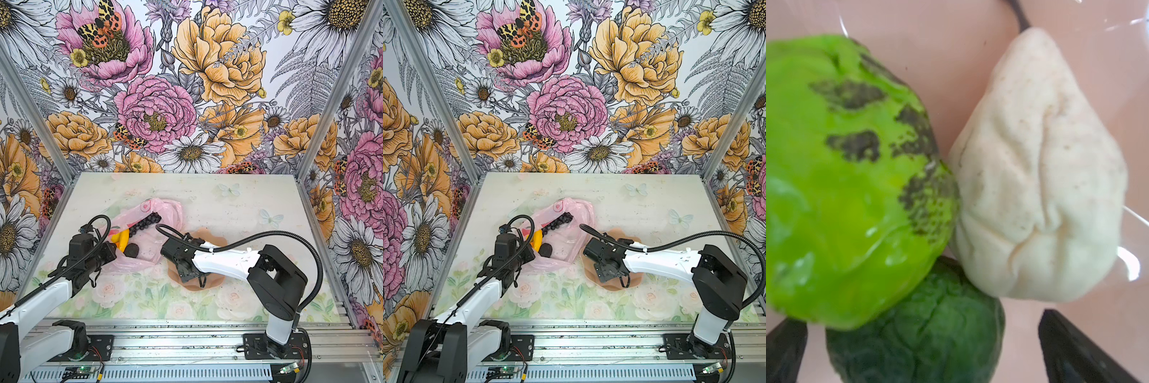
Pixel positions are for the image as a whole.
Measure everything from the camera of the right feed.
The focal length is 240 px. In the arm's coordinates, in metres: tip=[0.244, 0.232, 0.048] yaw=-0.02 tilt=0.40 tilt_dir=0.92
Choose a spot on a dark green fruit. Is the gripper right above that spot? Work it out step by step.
Dark green fruit: at (918, 346)
Spot straight below the gripper: (921, 324)
Offset right in the picture ≈ -0.005 m
Offset up in the picture ≈ 0.010 m (measured in the arm's xy plane; from this camera angle, the point appears below the landing spot)
Picture right, in the arm's axes = (cos(yaw), sin(yaw)) = (cos(-0.02), sin(-0.02)) = (1.000, -0.020)
Picture up, in the arm's axes = (-sin(yaw), cos(yaw)) = (0.020, 1.000)
Move = offset right × picture right + offset up × picture up = -0.005 × (1.000, -0.020) + 0.010 × (0.020, 1.000) = (-0.005, 0.010) m
New position = tip + move = (0.244, 0.232) + (-0.005, 0.010) = (0.239, 0.242) m
Distance to move = √((-0.005)² + 0.010²) = 0.011 m
Lined up (within 0.02 m)? 0.011 < 0.02, so yes
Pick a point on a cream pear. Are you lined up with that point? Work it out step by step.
Cream pear: at (1041, 181)
Spot straight below the gripper: (921, 324)
Offset right in the picture ≈ 0.028 m
Offset up in the picture ≈ 0.056 m
Picture right, in the arm's axes = (cos(yaw), sin(yaw)) = (cos(-0.02), sin(-0.02)) = (1.000, -0.020)
Picture up, in the arm's axes = (-sin(yaw), cos(yaw)) = (0.020, 1.000)
Move = offset right × picture right + offset up × picture up = 0.028 × (1.000, -0.020) + 0.056 × (0.020, 1.000) = (0.029, 0.055) m
New position = tip + move = (0.244, 0.232) + (0.029, 0.055) = (0.273, 0.287) m
Distance to move = √(0.029² + 0.055²) = 0.062 m
Lined up (within 0.02 m)? 0.062 ≥ 0.02, so no
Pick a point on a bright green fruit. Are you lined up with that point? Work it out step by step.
Bright green fruit: at (825, 181)
Spot straight below the gripper: (921, 324)
Offset right in the picture ≈ -0.027 m
Offset up in the picture ≈ 0.057 m
Picture right, in the arm's axes = (cos(yaw), sin(yaw)) = (cos(-0.02), sin(-0.02)) = (1.000, -0.020)
Picture up, in the arm's axes = (-sin(yaw), cos(yaw)) = (0.020, 1.000)
Move = offset right × picture right + offset up × picture up = -0.027 × (1.000, -0.020) + 0.057 × (0.020, 1.000) = (-0.026, 0.058) m
New position = tip + move = (0.244, 0.232) + (-0.026, 0.058) = (0.218, 0.290) m
Distance to move = √((-0.026)² + 0.058²) = 0.064 m
Lined up (within 0.02 m)? 0.064 ≥ 0.02, so no
